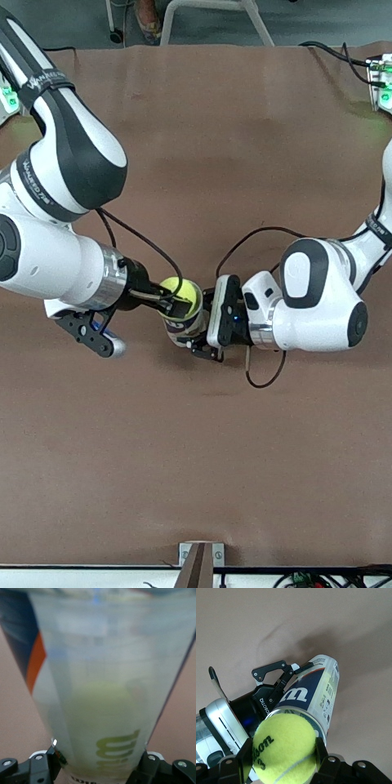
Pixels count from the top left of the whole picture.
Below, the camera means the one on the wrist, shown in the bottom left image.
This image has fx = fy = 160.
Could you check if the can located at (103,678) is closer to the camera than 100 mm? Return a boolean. true
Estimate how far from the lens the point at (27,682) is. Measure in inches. approximately 3.2 in
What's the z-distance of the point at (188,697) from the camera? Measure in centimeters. approximately 27.6 cm
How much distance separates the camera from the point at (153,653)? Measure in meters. approximately 0.065 m
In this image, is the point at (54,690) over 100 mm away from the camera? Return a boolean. false
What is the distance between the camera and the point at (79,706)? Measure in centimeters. approximately 7.1 cm
